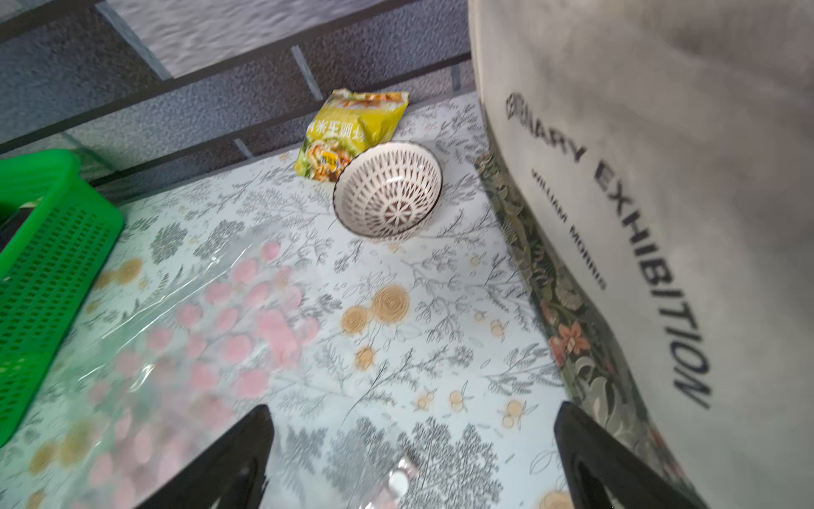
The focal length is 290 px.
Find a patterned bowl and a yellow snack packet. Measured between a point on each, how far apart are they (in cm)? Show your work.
Patterned bowl: at (388, 193), depth ≈ 34.0 cm
Yellow snack packet: at (347, 128), depth ≈ 35.0 cm
Gap in the image plane ≈ 9.2 cm
Depth gap = 35.0 - 34.0 = 1.0 cm
Straight-line distance = sqrt(gap in the image plane^2 + depth gap^2) = sqrt(9.2^2 + 1.0^2) = 9.3 cm
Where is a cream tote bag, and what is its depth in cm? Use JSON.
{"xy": [660, 177], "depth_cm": 9.3}
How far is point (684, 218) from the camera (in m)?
0.091
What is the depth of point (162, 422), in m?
0.292
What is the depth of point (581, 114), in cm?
11.4
